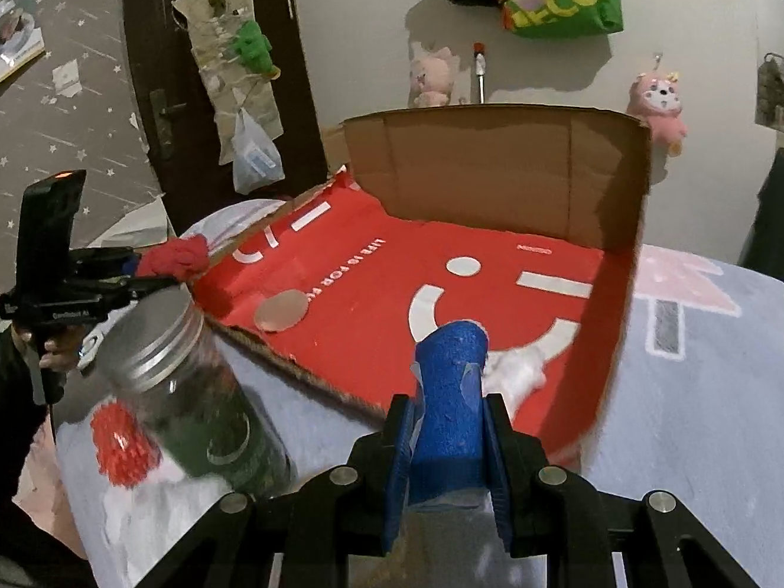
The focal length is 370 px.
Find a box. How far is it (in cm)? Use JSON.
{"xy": [550, 171], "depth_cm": 32.2}
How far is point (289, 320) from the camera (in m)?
0.30
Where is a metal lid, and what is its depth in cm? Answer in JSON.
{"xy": [150, 342], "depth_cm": 10.6}
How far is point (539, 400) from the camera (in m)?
0.21
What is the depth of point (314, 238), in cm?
39.2
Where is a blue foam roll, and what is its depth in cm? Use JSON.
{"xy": [452, 355], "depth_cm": 12.3}
